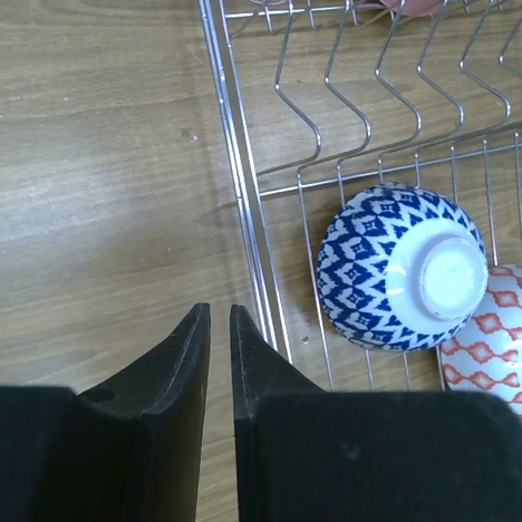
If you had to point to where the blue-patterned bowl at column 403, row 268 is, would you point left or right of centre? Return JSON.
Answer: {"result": "right"}
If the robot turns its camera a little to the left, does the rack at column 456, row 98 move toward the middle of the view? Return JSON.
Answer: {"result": "no"}
